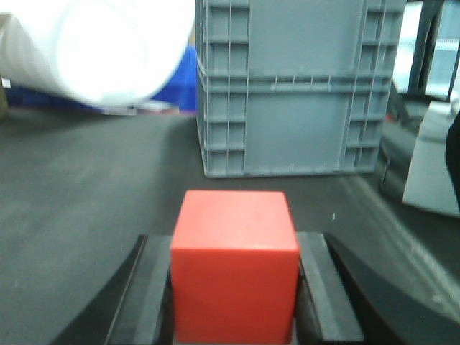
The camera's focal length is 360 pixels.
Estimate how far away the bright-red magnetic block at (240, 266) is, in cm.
9.0
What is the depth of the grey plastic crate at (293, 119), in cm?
79.6
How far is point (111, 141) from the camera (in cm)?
101.7
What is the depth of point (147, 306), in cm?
9.2
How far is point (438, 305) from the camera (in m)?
0.44
